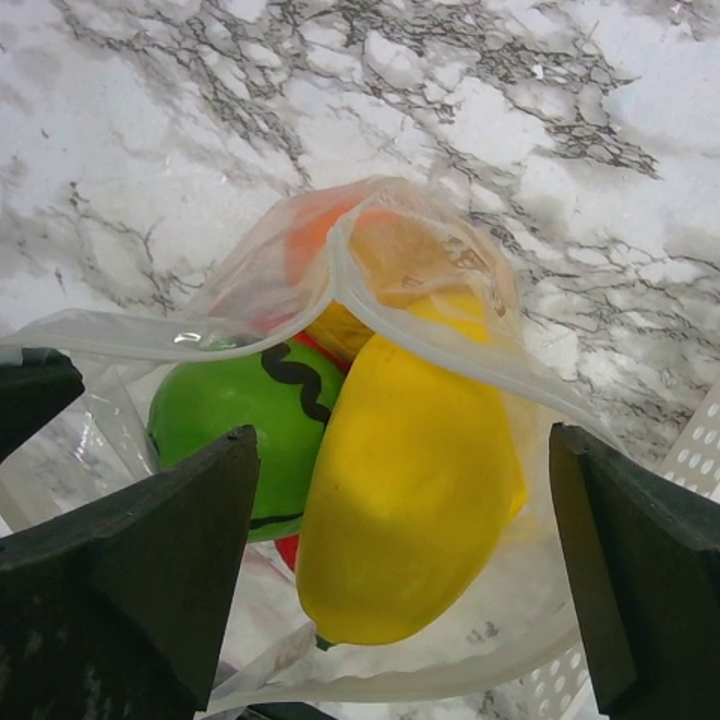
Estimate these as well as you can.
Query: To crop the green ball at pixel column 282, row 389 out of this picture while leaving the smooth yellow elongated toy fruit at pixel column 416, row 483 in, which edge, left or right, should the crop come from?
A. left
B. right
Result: A
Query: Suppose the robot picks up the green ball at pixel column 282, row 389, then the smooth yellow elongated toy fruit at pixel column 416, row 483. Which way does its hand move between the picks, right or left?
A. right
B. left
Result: A
